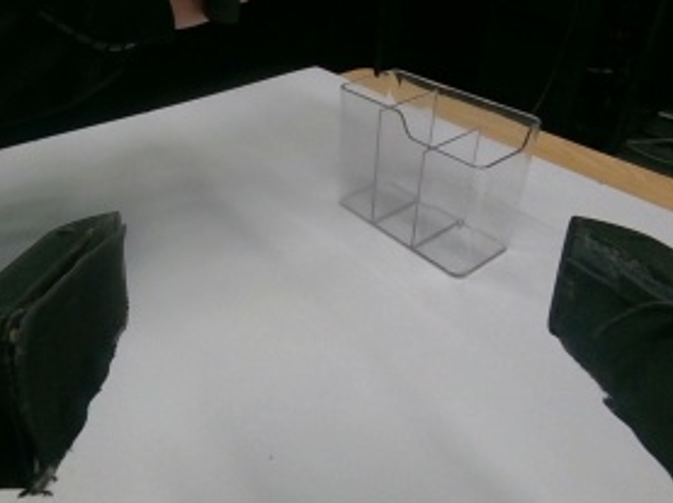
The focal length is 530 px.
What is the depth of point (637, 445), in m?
0.25
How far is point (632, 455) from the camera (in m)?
0.25
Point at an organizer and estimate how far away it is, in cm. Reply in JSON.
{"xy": [455, 207], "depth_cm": 33.6}
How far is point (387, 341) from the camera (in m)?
0.32
